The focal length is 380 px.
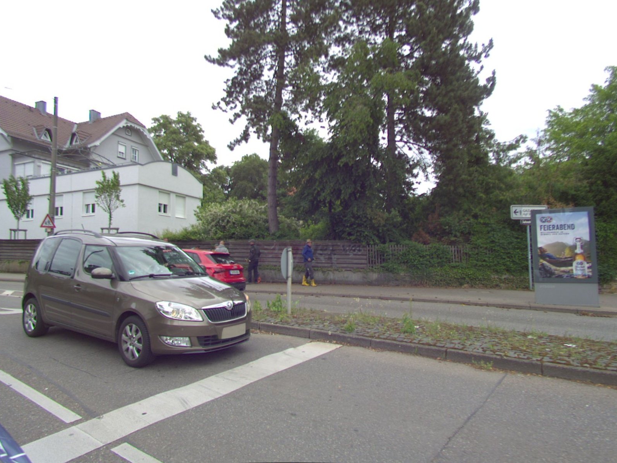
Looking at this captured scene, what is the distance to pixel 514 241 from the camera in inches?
597

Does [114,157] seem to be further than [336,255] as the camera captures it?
Yes

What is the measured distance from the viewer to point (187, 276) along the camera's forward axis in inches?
205

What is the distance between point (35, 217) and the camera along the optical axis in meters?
27.6

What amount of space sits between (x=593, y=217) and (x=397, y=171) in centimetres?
630

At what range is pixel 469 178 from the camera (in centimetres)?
1493

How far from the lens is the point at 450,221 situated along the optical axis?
15330 mm

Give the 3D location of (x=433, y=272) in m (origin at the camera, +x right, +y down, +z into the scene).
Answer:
(4.80, 1.56, 15.09)

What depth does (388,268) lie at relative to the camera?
50.0ft

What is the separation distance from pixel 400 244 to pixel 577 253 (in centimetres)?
654

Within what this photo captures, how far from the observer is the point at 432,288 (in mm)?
14905

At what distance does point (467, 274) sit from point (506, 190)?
3791mm

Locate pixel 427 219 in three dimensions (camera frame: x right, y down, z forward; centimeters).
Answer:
(532, -52, 1747)

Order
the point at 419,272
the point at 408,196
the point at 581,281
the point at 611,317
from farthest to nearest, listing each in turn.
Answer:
the point at 408,196
the point at 419,272
the point at 581,281
the point at 611,317

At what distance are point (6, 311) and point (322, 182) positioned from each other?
34.5ft

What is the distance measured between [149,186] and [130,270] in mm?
22321

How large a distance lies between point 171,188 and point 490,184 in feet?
67.4

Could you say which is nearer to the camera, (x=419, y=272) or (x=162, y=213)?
(x=419, y=272)

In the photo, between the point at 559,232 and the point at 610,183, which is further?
the point at 610,183

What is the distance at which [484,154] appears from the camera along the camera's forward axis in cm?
1609

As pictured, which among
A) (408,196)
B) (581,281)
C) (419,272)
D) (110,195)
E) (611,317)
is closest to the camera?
(611,317)

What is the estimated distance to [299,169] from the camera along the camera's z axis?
17.1 meters

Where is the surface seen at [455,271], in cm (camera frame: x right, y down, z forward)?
(567, 150, 1514)
